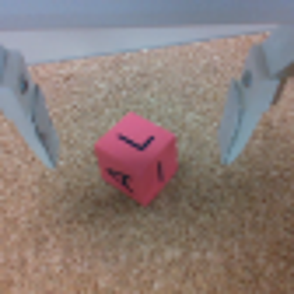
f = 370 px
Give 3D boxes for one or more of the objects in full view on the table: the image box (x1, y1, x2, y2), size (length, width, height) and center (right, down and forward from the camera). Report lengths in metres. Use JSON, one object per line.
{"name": "pink letter cube", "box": [94, 112, 178, 206], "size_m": [0.036, 0.036, 0.037], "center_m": [-0.005, 0.009, 0.222]}

